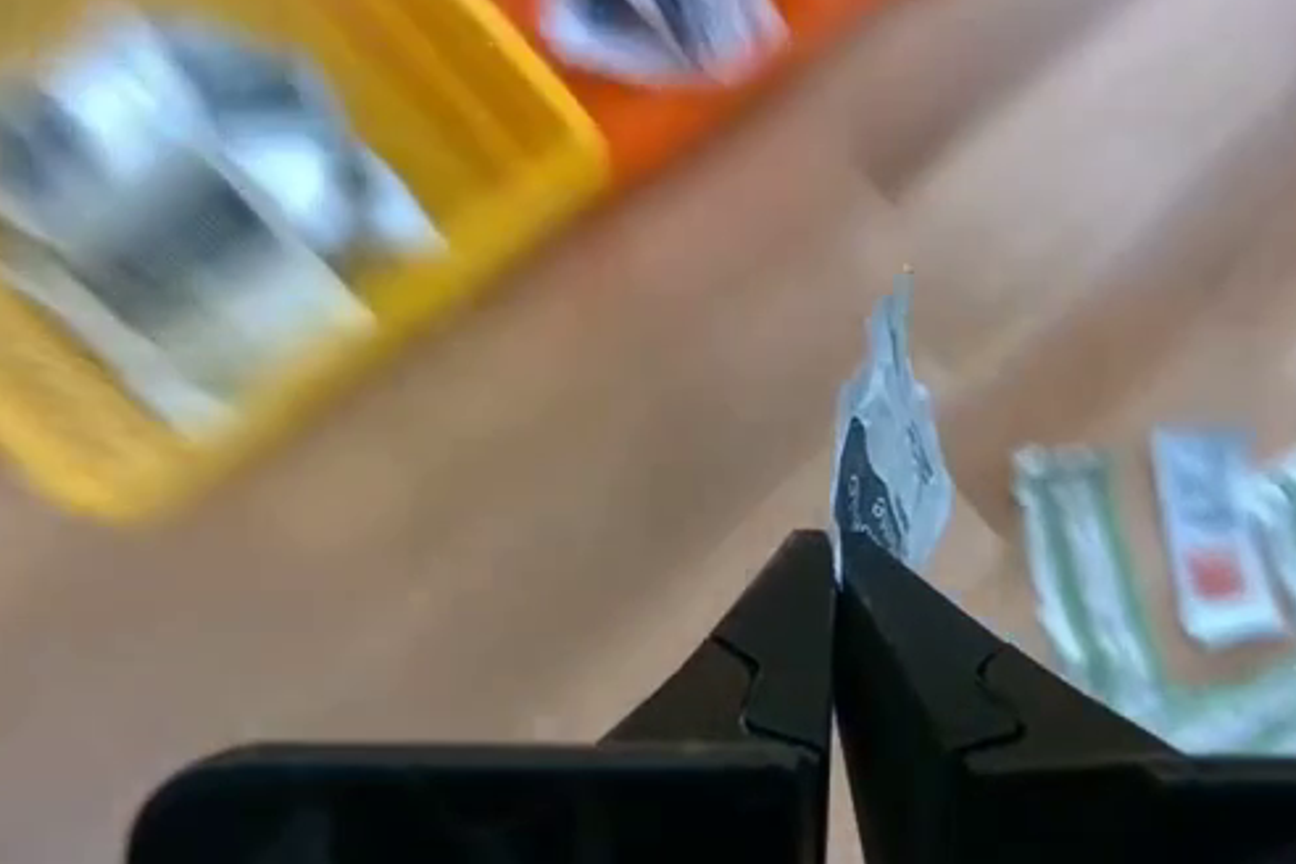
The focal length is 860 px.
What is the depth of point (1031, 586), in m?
0.24
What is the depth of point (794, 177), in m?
0.24
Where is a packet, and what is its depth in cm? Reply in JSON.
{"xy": [1223, 588], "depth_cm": 25.3}
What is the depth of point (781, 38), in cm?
24.0
